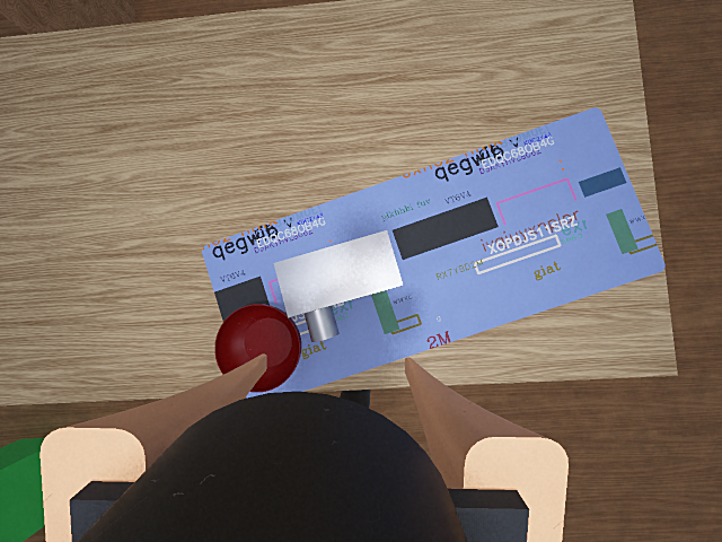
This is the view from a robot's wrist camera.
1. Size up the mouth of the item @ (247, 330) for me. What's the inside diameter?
12 cm.
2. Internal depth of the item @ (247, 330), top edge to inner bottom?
4 cm.
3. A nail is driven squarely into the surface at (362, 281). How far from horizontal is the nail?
90°.
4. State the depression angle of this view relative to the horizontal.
86°.
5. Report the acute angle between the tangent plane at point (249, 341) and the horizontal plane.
2°.
